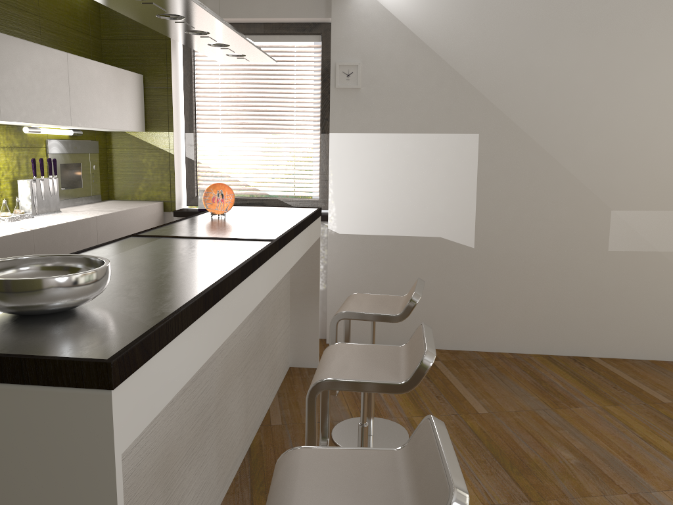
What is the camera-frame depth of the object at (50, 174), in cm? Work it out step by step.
Edges: (49, 157), (51, 195)
Real size across the view ≈ 23.7 cm
Size in pixels = √((51 − 49)² + (195 − 157)²) = 38 px
Focal length ≈ 580 px
Distance from the camera = focal length × real size ÷ size in pixels = 580 × 23.7 ÷ 38 = 361.7 cm
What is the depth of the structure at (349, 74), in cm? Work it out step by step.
Edges: (348, 63), (348, 88)
Real size across the view ≈ 18.0 cm
Size in pixels = 88 − 63 = 25 px
Distance from the camera = focal length × real size ÷ size in pixels = 580 × 18.0 ÷ 25 = 417.6 cm
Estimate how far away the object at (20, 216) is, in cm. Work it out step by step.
Edges: (9, 218), (33, 215)
Real size across the view ≈ 14.0 cm
Size in pixels = √((33 − 9)² + (218 − 215)²) = 24 px
Distance from the camera = focal length × real size ÷ size in pixels = 580 × 14.0 ÷ 24 = 338.3 cm
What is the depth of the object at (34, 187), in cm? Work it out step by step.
Edges: (33, 158), (36, 215)
Real size across the view ≈ 34.1 cm
Size in pixels = √((36 − 33)² + (215 − 158)²) = 57 px
Distance from the camera = focal length × real size ÷ size in pixels = 580 × 34.1 ÷ 57 = 347.0 cm
